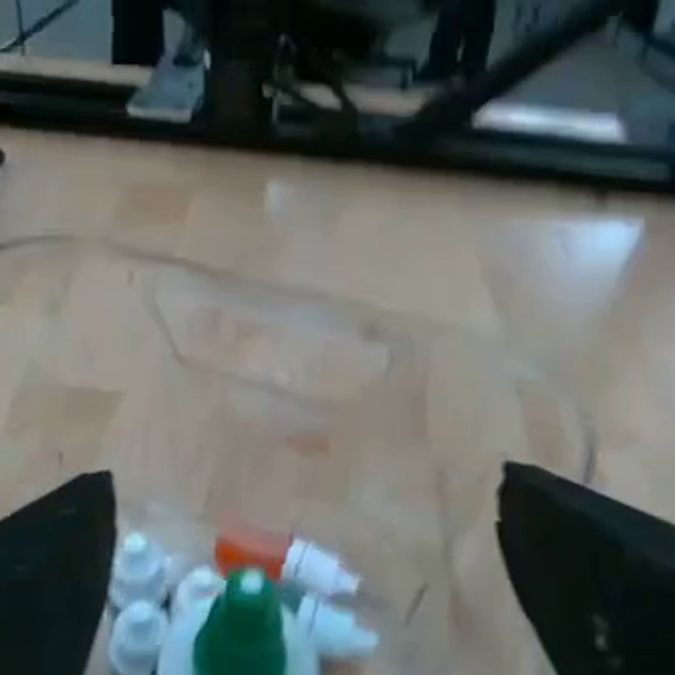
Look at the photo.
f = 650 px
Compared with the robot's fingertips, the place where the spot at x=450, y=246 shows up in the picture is higher.
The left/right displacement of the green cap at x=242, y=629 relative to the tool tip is 1.0 centimetres left.
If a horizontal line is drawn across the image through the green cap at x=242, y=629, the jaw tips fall above it.
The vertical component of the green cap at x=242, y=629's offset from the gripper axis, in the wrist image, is 5.3 centimetres down.
